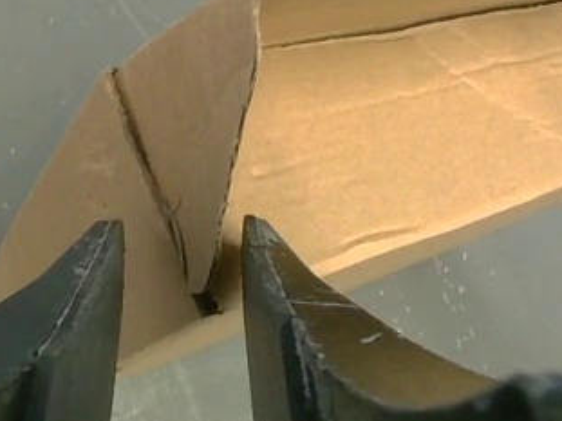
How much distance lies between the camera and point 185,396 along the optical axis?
1.075ft

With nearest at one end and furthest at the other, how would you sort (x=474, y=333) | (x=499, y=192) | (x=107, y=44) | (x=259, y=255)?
(x=259, y=255) < (x=499, y=192) < (x=107, y=44) < (x=474, y=333)

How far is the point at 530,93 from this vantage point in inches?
8.87

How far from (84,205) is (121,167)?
0.02 m

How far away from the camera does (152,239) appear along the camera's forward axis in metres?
0.15

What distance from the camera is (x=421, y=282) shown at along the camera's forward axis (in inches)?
16.73

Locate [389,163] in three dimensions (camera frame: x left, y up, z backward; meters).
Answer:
(-0.027, 0.012, -0.187)

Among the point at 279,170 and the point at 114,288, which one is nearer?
the point at 114,288

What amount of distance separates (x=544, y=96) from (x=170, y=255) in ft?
0.45

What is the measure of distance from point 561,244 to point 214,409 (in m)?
0.28

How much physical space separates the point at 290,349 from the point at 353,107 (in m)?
0.11

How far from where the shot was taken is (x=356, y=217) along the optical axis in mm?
175

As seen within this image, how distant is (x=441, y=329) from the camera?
0.42 meters

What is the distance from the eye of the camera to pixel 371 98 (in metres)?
0.19

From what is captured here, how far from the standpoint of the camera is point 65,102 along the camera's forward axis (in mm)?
345

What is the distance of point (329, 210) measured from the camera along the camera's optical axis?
0.565 ft

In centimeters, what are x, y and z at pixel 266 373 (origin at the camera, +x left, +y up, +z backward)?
(0.2, -2.4, -10.7)

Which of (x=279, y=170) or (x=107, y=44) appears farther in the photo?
(x=107, y=44)

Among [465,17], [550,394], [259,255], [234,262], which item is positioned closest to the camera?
[550,394]

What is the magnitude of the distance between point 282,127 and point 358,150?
0.02 m

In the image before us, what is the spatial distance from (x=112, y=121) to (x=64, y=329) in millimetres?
80

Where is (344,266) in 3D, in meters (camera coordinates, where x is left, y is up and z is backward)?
(-0.014, -0.013, -0.168)

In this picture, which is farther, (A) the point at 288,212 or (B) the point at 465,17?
(B) the point at 465,17
